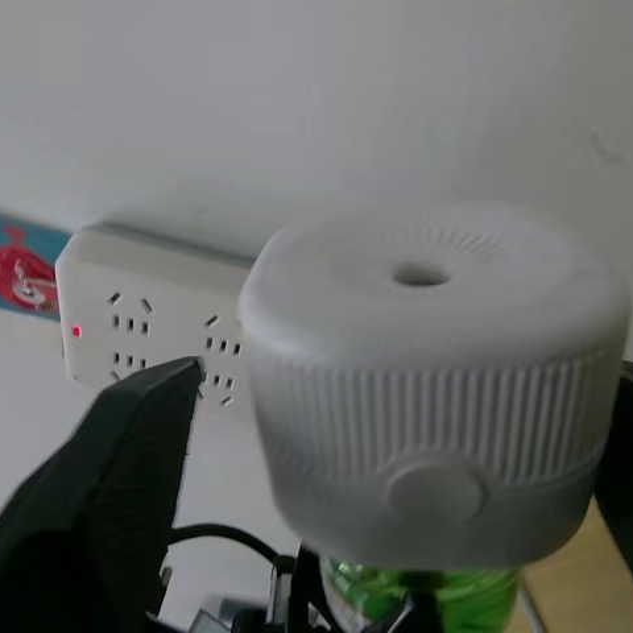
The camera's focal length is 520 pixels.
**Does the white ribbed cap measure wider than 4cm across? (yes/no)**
yes

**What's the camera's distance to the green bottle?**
about 8.1cm

